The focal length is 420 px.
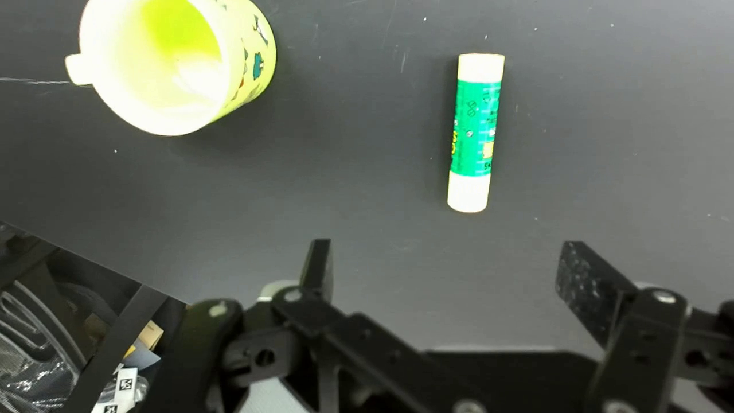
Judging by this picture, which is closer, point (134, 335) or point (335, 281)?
point (335, 281)

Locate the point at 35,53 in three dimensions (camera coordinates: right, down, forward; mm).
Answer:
(-269, -125, 340)

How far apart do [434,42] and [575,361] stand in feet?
0.88

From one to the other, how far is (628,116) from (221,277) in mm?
384

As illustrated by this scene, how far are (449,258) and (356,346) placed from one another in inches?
12.22

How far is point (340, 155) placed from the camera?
1.160 ft

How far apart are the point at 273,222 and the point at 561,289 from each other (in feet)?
0.92

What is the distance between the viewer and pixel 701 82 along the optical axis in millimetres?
305

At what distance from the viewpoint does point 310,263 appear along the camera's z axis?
5.34 inches

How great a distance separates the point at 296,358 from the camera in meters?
0.12

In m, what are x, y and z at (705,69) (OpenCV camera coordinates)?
(0.240, -0.099, 0.301)

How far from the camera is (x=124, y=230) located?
1.327 feet

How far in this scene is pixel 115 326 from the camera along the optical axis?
1.981ft

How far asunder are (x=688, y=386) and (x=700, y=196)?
0.21 metres

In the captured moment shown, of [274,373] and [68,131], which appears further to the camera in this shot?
[68,131]

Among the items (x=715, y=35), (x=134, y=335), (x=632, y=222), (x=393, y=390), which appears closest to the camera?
(x=393, y=390)

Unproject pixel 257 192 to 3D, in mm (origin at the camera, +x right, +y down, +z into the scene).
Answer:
(-100, -14, 375)

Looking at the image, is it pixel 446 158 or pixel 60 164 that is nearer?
pixel 446 158

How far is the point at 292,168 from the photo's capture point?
1.189 feet

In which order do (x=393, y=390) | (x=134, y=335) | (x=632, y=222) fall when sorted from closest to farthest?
1. (x=393, y=390)
2. (x=632, y=222)
3. (x=134, y=335)

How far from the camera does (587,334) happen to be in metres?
0.41

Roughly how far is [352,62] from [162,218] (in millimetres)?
231

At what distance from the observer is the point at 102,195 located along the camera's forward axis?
0.39 metres
